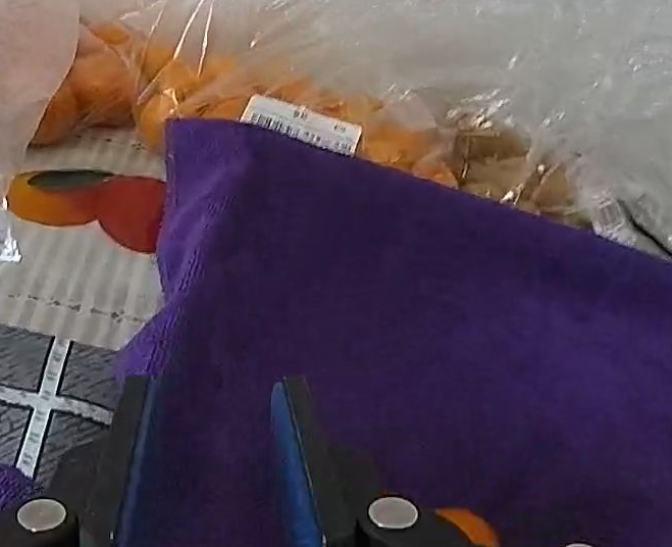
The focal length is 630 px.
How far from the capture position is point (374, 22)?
316 millimetres

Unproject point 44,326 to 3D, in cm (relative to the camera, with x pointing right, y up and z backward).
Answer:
(-9.8, -1.9, -19.6)

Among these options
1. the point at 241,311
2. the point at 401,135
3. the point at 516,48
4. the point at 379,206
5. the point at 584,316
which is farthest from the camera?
the point at 516,48

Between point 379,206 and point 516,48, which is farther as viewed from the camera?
point 516,48

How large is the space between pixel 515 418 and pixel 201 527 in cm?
12.8

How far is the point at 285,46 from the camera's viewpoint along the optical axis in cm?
30.5

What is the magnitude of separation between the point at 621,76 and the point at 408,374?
0.24 m

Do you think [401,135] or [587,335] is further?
[401,135]

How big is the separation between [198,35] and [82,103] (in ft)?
0.23

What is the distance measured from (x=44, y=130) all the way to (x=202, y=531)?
209 millimetres

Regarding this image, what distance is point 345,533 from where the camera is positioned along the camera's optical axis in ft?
0.25

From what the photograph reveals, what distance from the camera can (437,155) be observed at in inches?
12.55

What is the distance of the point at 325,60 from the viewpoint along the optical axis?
12.31 inches

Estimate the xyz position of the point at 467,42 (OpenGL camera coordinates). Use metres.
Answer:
(0.078, 0.128, -0.332)

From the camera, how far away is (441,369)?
0.24m

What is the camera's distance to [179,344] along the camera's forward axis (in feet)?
0.55

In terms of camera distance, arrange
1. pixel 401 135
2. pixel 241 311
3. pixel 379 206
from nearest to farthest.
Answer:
pixel 241 311, pixel 379 206, pixel 401 135

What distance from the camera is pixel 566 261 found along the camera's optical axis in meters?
0.28

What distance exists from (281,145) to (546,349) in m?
0.14

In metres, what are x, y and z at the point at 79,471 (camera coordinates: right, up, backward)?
(-0.037, -0.030, -0.083)

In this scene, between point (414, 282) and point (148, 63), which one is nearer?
point (414, 282)

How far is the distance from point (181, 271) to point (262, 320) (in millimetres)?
36

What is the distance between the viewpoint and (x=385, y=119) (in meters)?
0.31
